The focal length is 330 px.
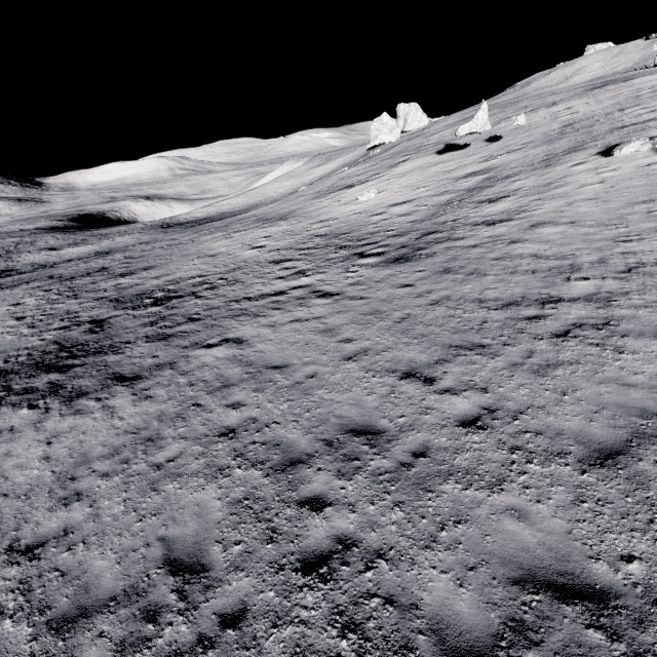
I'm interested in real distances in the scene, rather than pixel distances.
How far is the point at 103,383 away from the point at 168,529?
805 centimetres

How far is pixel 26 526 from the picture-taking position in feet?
23.2

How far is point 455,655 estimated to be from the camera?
3.98 metres

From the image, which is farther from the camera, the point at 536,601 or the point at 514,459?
the point at 514,459

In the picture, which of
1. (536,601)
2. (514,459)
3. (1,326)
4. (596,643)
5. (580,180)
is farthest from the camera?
(1,326)

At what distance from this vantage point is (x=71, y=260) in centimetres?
4703

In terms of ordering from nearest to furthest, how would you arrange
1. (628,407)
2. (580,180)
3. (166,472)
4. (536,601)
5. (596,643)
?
(596,643) → (536,601) → (628,407) → (166,472) → (580,180)

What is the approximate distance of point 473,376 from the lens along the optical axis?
8242mm

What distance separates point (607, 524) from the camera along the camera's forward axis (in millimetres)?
4836

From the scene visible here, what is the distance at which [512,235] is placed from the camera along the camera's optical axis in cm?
1514

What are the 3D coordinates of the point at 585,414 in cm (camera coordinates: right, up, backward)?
(512, -171, -654)

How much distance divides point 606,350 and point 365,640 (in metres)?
8.00

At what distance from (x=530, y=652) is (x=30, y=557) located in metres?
8.54

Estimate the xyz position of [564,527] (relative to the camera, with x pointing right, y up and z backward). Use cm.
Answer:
(354, -298, -493)

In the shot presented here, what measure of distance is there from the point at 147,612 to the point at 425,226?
65.0ft

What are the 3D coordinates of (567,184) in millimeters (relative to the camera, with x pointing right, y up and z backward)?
(13067, 7896, -17984)

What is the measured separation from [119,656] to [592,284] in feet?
46.1

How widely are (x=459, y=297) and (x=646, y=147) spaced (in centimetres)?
1637

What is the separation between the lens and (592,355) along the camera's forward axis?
310 inches

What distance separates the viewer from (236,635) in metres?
4.62

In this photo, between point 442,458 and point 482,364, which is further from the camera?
point 482,364

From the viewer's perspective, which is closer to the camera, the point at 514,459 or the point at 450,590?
the point at 450,590

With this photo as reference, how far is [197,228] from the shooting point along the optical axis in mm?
48969
